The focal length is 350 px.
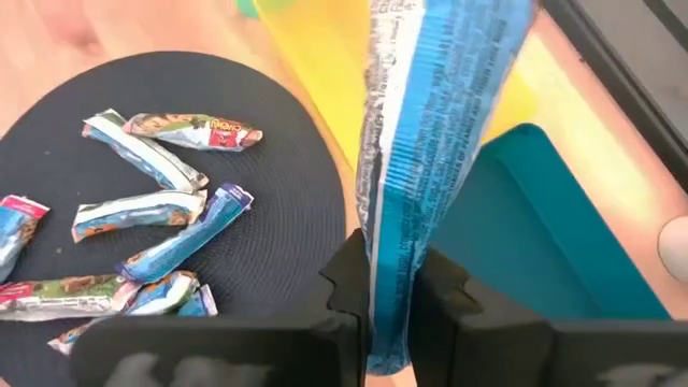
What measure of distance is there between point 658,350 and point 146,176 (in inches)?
16.10

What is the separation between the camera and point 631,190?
0.39m

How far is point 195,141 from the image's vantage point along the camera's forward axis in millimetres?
360

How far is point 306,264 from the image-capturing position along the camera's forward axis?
35.5cm

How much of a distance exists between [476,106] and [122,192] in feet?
1.28

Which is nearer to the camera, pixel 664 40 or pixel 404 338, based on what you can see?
pixel 404 338

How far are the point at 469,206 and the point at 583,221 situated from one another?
0.340 feet

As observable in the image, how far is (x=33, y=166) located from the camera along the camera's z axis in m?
0.36

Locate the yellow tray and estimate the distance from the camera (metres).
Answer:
(321,65), 0.400 metres

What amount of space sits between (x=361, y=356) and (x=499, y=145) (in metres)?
0.35

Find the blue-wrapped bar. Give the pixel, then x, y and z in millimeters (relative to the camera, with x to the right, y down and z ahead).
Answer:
(431, 161), at (17, -6, 67)

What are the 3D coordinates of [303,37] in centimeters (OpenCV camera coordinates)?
(-4.4, -18.3, 40.6)

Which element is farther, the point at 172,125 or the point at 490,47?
the point at 172,125

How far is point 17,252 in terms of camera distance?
0.34 meters

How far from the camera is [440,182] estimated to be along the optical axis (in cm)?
7.0

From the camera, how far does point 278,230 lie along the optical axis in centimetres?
36.1

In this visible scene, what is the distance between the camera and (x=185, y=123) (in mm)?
358

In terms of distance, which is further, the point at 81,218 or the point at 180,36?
the point at 180,36

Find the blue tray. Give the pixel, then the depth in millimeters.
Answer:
(538,232), 370 millimeters

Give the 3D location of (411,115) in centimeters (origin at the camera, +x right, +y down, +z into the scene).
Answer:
(1.3, -1.4, 6.4)
